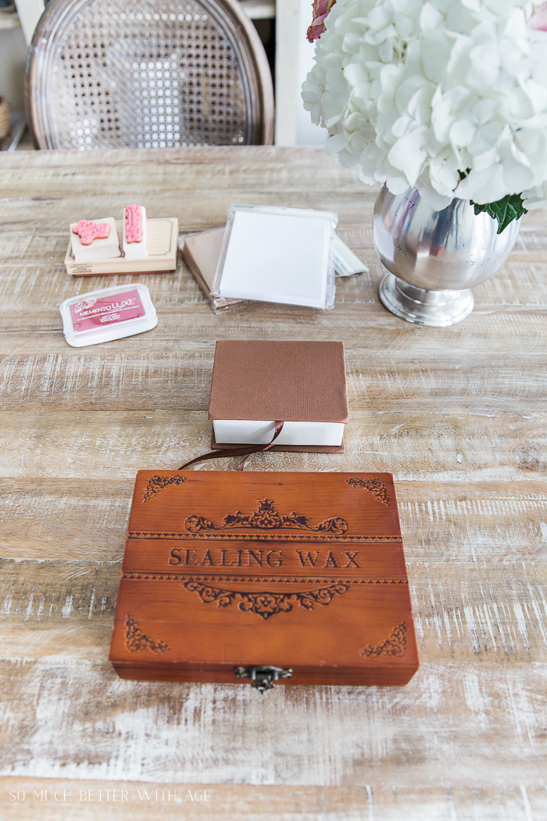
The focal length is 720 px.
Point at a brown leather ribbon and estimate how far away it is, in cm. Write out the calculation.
Position in the image: (236, 452)
Endpoints: (177, 470), (282, 429)
Apparent span = √((282 − 177)² + (470 − 429)²) = 113 px
Physical span ≈ 9.4 cm
Depth = focal length × physical span ÷ apparent span = 720 × 9.4 ÷ 113 = 59.9 cm
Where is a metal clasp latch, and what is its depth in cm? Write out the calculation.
Position in the image: (262, 675)
Endpoints: (235, 674), (291, 676)
Apparent span = √((291 − 235)² + (676 − 674)²) = 56 px
Physical span ≈ 3.7 cm
Depth = focal length × physical span ÷ apparent span = 720 × 3.7 ÷ 56 = 47.6 cm
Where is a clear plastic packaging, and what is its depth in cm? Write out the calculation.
Position in the image: (271, 258)
Endpoints: (219, 258), (332, 255)
Apparent span = √((332 − 219)² + (258 − 255)²) = 113 px
Physical span ≈ 11.6 cm
Depth = focal length × physical span ÷ apparent span = 720 × 11.6 ÷ 113 = 73.9 cm
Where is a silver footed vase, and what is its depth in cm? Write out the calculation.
Position in the image: (434, 256)
Endpoints: (372, 238), (498, 269)
Apparent span = √((498 − 372)² + (269 − 238)²) = 130 px
Physical span ≈ 11.7 cm
Depth = focal length × physical span ÷ apparent span = 720 × 11.7 ÷ 130 = 64.8 cm
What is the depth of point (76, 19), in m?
0.922
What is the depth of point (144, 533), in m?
0.526
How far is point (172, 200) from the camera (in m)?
0.845
